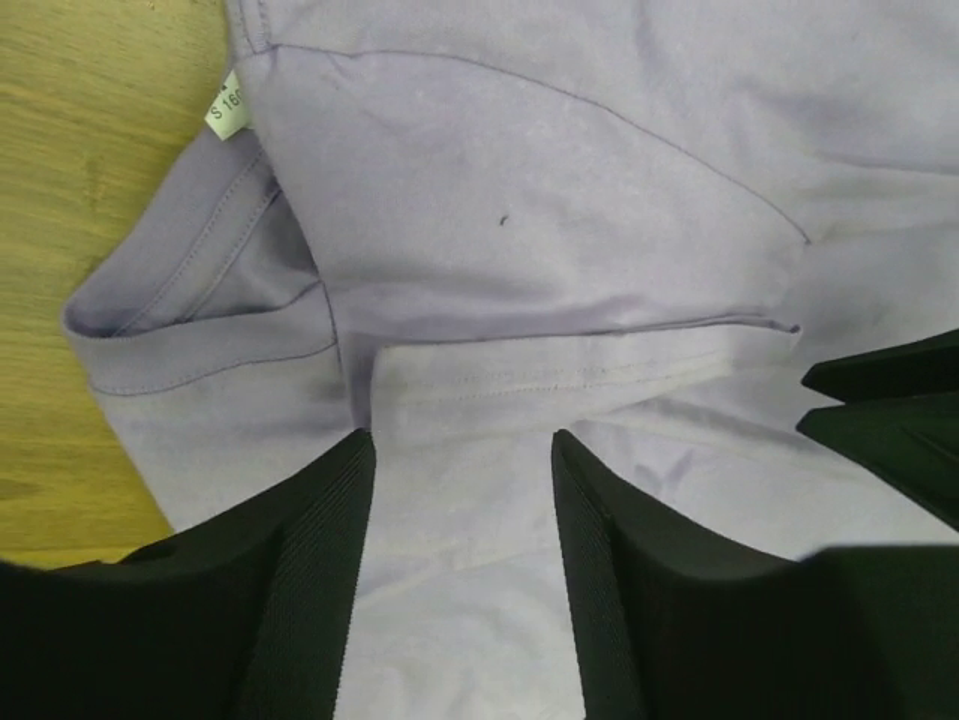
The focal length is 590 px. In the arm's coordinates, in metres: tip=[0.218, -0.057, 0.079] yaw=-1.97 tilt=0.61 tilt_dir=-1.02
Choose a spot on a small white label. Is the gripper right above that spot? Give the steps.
Small white label: at (228, 116)
Going straight down, the gripper lands at: (393, 343)
Offset right in the picture ≈ -0.043 m
Offset up in the picture ≈ 0.075 m
Picture right, in the arm's axes = (cos(yaw), sin(yaw)) = (cos(-1.97), sin(-1.97)) = (-0.389, -0.921)
Picture up, in the arm's axes = (-sin(yaw), cos(yaw)) = (0.921, -0.389)
Move = offset right · picture right + offset up · picture up = -0.043 · (-0.389, -0.921) + 0.075 · (0.921, -0.389) = (0.086, 0.010) m
Goal = tip + move = (0.218, -0.057) + (0.086, 0.010) = (0.304, -0.047) m
Length of the move = √(0.086² + 0.010²) = 0.087 m
Lined up (within 0.02 m)? 0.087 ≥ 0.02, so no
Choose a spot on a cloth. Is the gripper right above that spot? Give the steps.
Cloth: at (498, 225)
Going straight down, the gripper lands at: (393, 343)
Offset right in the picture ≈ 0.041 m
Offset up in the picture ≈ 0.038 m
Picture right, in the arm's axes = (cos(yaw), sin(yaw)) = (cos(-1.97), sin(-1.97)) = (-0.389, -0.921)
Picture up, in the arm's axes = (-sin(yaw), cos(yaw)) = (0.921, -0.389)
Move = offset right · picture right + offset up · picture up = 0.041 · (-0.389, -0.921) + 0.038 · (0.921, -0.389) = (0.019, -0.053) m
Goal = tip + move = (0.218, -0.057) + (0.019, -0.053) = (0.237, -0.110) m
Length of the move = √(0.019² + (-0.053)²) = 0.056 m
Lined up (within 0.02 m)? 0.056 ≥ 0.02, so no
